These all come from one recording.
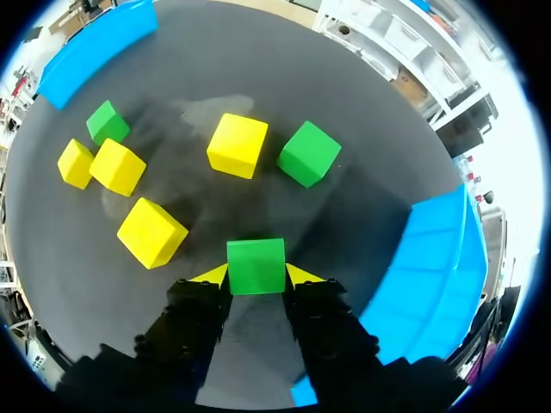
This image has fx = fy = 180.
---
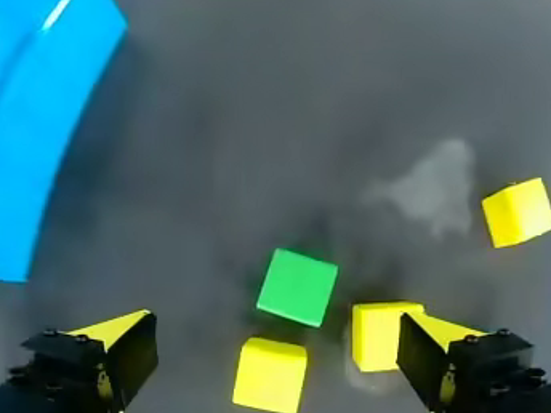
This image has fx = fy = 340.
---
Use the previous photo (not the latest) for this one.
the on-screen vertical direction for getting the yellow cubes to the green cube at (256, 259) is down
